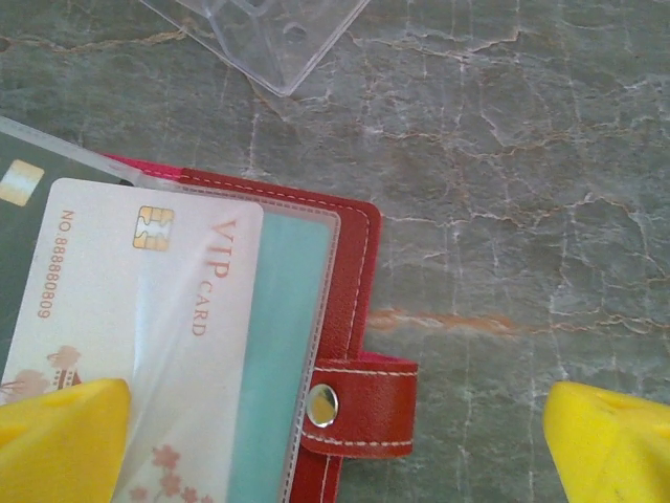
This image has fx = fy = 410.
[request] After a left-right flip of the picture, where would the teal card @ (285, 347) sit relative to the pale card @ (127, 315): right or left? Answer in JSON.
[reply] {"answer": "left"}
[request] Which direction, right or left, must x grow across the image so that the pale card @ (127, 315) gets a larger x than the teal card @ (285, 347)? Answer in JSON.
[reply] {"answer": "left"}
